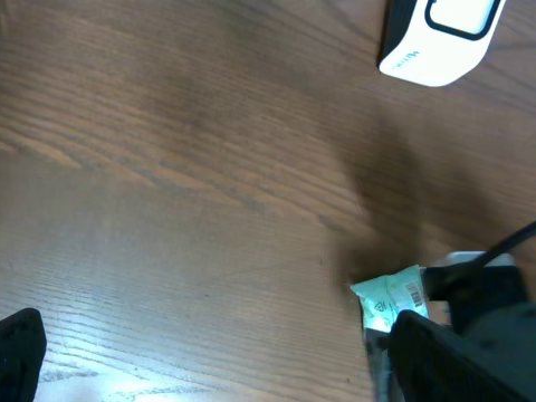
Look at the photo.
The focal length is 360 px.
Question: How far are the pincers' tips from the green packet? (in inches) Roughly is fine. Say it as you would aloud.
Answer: Twelve inches.

